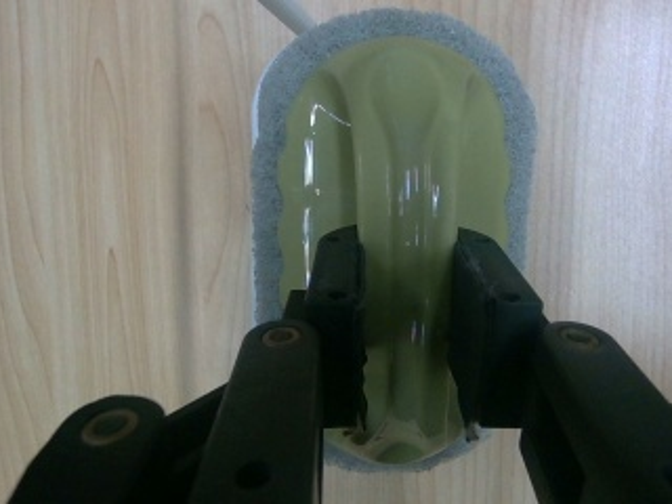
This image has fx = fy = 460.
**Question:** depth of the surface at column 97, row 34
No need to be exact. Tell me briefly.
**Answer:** Approximately 24 centimetres.

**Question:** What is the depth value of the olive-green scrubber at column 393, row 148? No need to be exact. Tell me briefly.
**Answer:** Somewhere near 9 centimetres.

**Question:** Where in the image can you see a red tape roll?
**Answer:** I can't answer that: there isn't a red tape roll in the photo.

